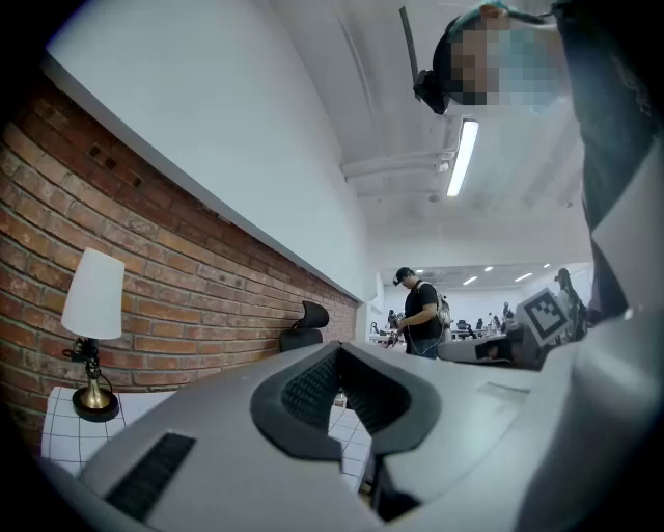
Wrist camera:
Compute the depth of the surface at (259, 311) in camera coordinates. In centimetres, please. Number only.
78
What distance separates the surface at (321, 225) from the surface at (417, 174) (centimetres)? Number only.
188
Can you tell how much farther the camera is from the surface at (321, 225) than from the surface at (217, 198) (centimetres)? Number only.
76
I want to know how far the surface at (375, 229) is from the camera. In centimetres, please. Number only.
340
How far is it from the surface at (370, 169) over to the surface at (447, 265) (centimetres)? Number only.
233
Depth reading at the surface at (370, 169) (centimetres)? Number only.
173
